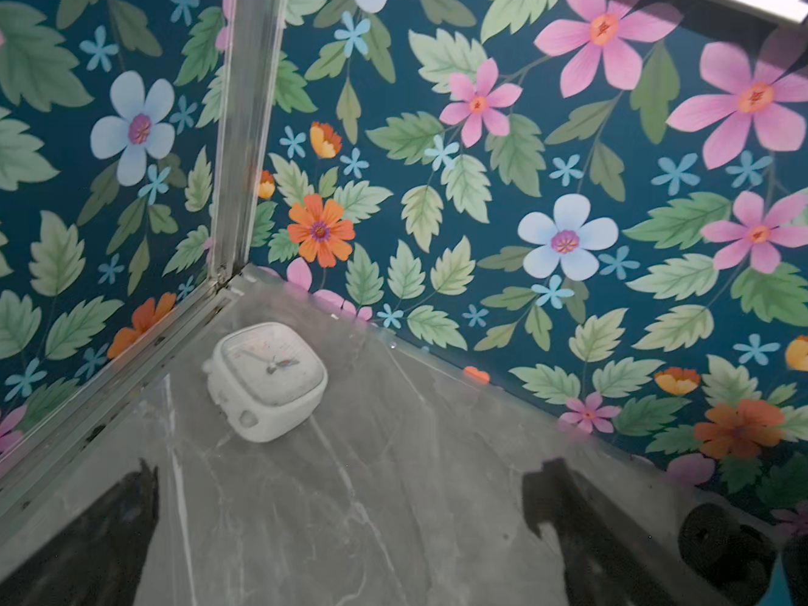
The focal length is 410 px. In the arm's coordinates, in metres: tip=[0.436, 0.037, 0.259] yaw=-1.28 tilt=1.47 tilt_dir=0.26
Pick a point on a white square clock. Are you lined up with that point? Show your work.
White square clock: at (266, 379)
Spot straight below the gripper: below the picture
Error right in the picture: about -0.019 m
Error up in the picture: about 0.200 m
Picture right, in the arm's axes = (cos(yaw), sin(yaw)) = (cos(-1.28), sin(-1.28)) = (0.287, -0.958)
Picture up, in the arm's axes = (-sin(yaw), cos(yaw)) = (0.958, 0.287)
Move = error right * picture right + error up * picture up = -0.019 * (0.287, -0.958) + 0.200 * (0.958, 0.287) = (0.186, 0.076) m
Goal = tip + move = (0.436, 0.037) + (0.186, 0.076) = (0.622, 0.113) m
Length of the move = sqrt(0.186^2 + 0.076^2) = 0.201 m
Lined up (within 0.02 m)? 0.201 >= 0.02, so no
